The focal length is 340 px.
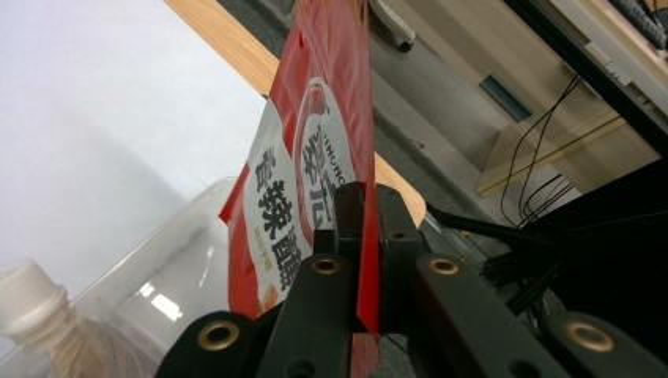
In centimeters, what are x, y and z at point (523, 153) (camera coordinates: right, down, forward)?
(73.8, -13.5, 132.0)

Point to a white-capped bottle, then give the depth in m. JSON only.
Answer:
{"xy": [40, 311], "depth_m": 0.110}

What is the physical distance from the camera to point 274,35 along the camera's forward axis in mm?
1423

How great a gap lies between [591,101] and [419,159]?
0.612 meters

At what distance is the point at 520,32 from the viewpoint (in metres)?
1.109

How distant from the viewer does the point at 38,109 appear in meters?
0.289

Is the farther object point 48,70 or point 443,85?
point 443,85

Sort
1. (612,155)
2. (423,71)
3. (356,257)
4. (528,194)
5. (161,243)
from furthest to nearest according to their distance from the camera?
(423,71)
(528,194)
(612,155)
(161,243)
(356,257)

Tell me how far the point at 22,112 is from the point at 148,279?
0.577 feet

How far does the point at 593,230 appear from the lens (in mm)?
941

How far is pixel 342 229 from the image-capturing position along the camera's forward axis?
0.084m

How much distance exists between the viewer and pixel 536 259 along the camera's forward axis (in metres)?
1.110

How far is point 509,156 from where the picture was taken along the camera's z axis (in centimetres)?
151.2

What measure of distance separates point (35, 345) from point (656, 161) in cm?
113.7

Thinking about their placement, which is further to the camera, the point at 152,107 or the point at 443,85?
the point at 443,85

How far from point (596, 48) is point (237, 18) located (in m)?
1.246

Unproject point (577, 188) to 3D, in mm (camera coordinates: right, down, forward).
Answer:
(924, -1, 1286)

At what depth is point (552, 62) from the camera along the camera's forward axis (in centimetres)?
110.7
